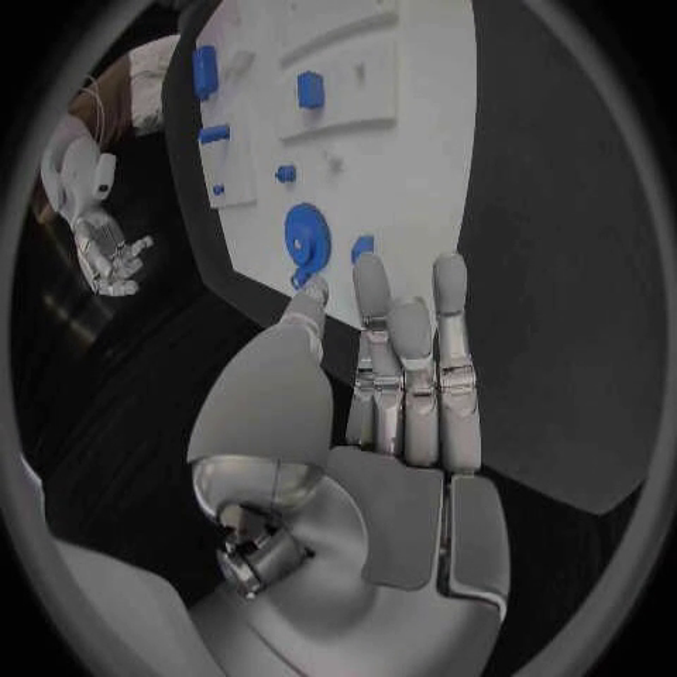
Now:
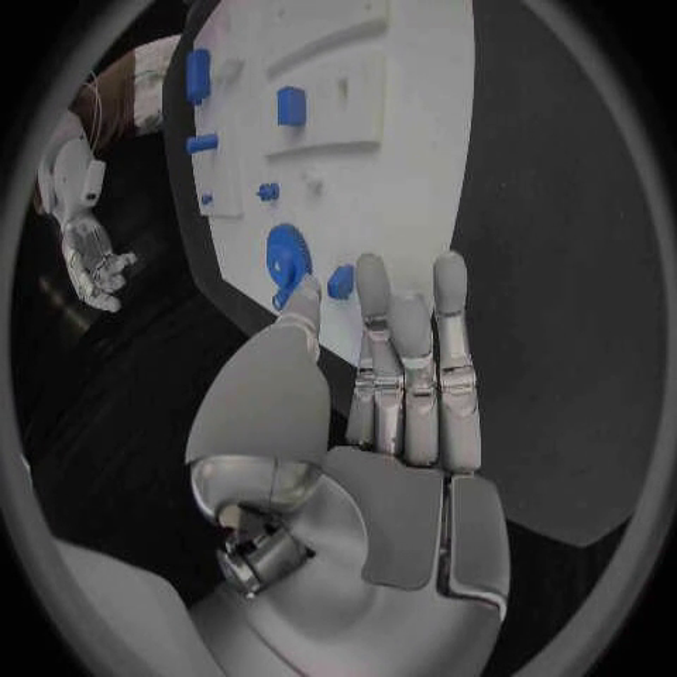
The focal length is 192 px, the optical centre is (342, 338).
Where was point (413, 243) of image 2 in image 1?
[431, 210]
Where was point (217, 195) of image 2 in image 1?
[229, 185]
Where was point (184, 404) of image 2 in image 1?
[197, 401]
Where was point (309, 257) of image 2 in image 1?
[329, 232]
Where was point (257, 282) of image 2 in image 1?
[273, 265]
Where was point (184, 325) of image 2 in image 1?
[193, 324]
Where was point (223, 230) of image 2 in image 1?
[235, 220]
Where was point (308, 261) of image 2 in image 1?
[328, 236]
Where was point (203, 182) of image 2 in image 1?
[213, 174]
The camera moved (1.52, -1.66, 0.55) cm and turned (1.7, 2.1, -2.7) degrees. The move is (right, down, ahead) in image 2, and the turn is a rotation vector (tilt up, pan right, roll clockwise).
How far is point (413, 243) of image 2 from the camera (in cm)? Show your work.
In image 1: (431, 210)
Lens distortion: too large to triangulate
Depth by eye ~ 11.7 cm
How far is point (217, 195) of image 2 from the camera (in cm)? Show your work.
In image 1: (229, 185)
Lens distortion: too large to triangulate
Depth by eye ~ 20.0 cm
